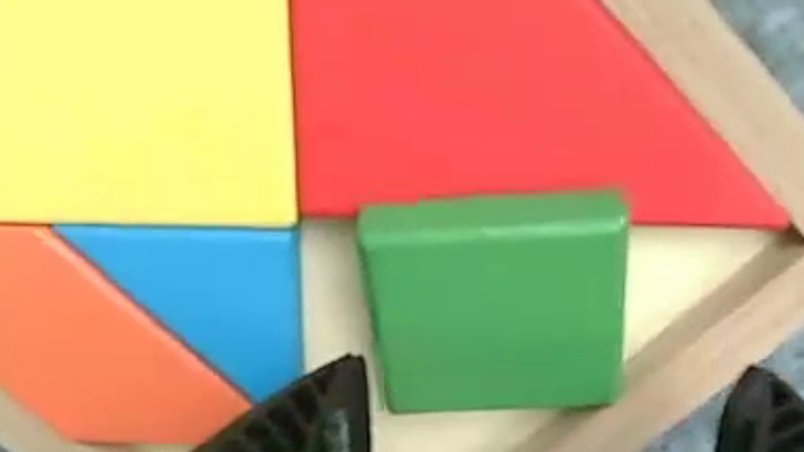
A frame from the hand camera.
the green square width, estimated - 0.035 meters
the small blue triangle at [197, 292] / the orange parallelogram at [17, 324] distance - 0.027 meters
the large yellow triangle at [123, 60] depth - 0.125 meters
